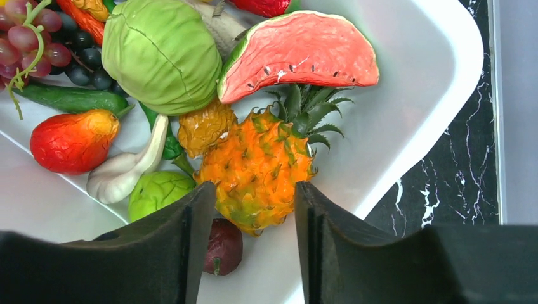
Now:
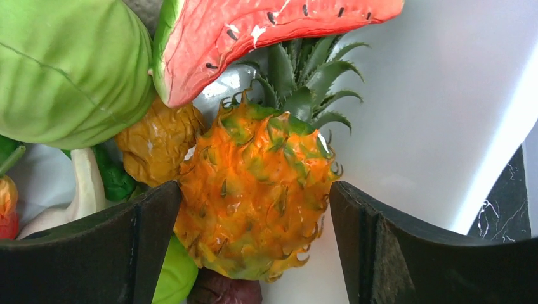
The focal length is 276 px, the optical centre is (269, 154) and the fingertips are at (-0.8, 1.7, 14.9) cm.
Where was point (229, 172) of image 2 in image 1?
[249, 146]
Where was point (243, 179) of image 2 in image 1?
[257, 152]
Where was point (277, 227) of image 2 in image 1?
[269, 187]
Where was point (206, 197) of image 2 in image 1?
[231, 158]
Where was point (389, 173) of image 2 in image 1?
[348, 185]
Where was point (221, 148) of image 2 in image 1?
[247, 133]
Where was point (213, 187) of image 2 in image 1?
[237, 152]
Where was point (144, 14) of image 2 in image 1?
[221, 51]
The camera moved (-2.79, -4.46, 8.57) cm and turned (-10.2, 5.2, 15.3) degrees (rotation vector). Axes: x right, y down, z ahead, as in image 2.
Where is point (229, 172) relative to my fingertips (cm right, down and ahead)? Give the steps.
Match in image 1: (249, 146)
Lens distortion: small
Without the rotation = (249, 146) rotated by (10.2, -5.2, -15.3) degrees = (215, 105)
Shift in y = 105 - 172 = -67 px
Pixels from centre = 105 - 154 = -49 px
Depth = (focal length * move down - pixels from centre * move ahead) / shift = (276 * (-4.46) - (-49) * 8.57) / (-67) = (-1230.96 - (-419.93)) / (-67) = -811.03 / (-67) = 12.1 cm
Right of the camera = (x - centre x) * depth / focal length = (229 - 269) * 12.1 / 276 = -1.8 cm
Down from the camera = (y - centre y) * depth / focal length = (172 - 154) * 12.1 / 276 = 0.8 cm
Offset = (right, down, depth) - fingertips = (-1.8, 0.8, 12.1) - (-0.8, 1.7, 14.9) = (-1.0, -0.9, -2.8) cm
Is that point where the fingertips would close? no
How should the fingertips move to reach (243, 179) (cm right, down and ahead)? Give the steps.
Match in image 1: (257, 152)
Lens distortion: small
Without the rotation = (257, 152) rotated by (10.2, -5.2, -15.3) degrees = (225, 109)
Shift in y = 109 - 179 = -70 px
Pixels from centre = 109 - 154 = -45 px
Depth = (focal length * move down - pixels from centre * move ahead) / shift = (276 * (-4.46) - (-45) * 8.57) / (-70) = (-1230.96 - (-385.65)) / (-70) = -845.31 / (-70) = 12.1 cm
Right of the camera = (x - centre x) * depth / focal length = (243 - 269) * 12.1 / 276 = -1.1 cm
Down from the camera = (y - centre y) * depth / focal length = (179 - 154) * 12.1 / 276 = 1.1 cm
Offset = (right, down, depth) - fingertips = (-1.1, 1.1, 12.1) - (-0.8, 1.7, 14.9) = (-0.3, -0.6, -2.8) cm
Is that point where the fingertips would close? no
